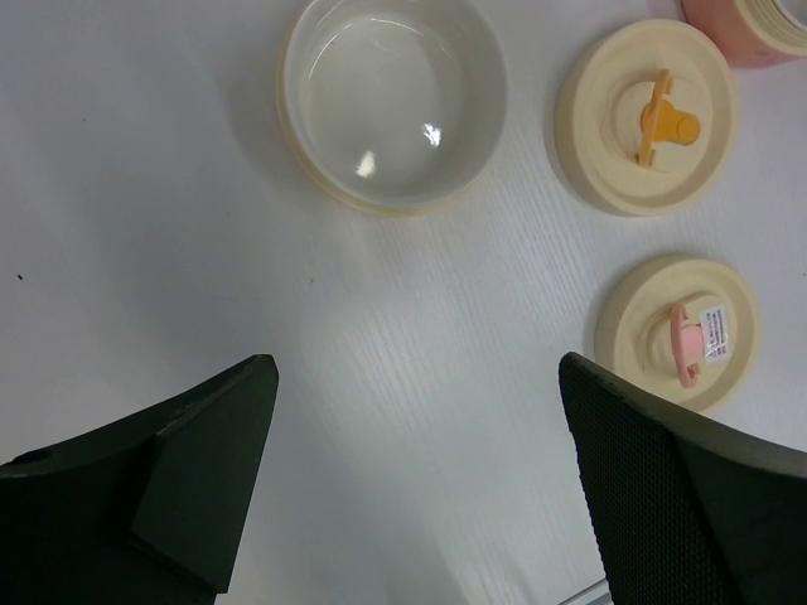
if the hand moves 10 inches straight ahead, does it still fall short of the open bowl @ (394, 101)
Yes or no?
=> no
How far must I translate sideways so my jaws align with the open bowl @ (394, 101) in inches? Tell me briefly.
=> 0.5 inches left, roughly.
